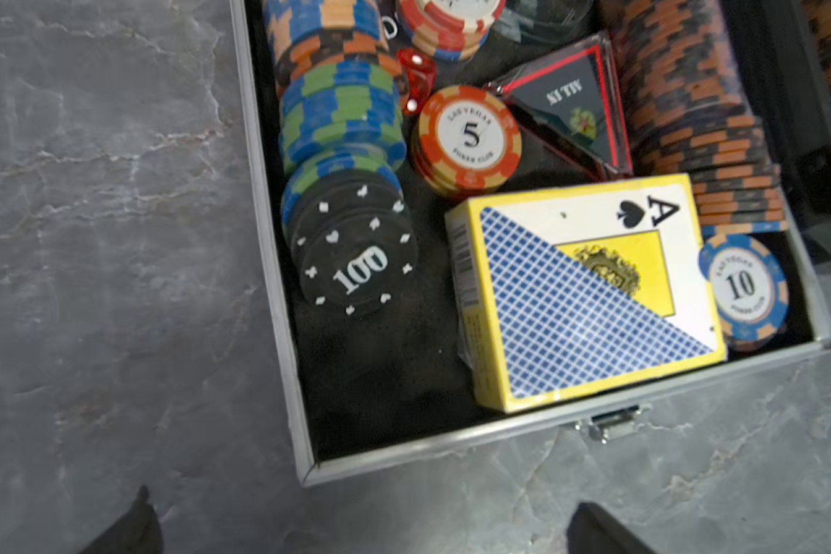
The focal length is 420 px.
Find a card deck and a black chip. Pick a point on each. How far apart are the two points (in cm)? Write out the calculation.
Card deck: at (587, 288), depth ~ 13.9 cm
Black chip: at (355, 263), depth ~ 12.7 cm
Difference across the image ~ 7.7 cm
Depth difference = 13.9 - 12.7 = 1.2 cm
Distance = sqrt(difference across the image**2 + depth difference**2) = sqrt(7.7**2 + 1.2**2) = 7.8 cm
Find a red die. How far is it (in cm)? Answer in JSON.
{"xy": [420, 72], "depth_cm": 14.8}
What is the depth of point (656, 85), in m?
0.163
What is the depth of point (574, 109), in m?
0.168
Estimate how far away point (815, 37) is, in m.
0.179
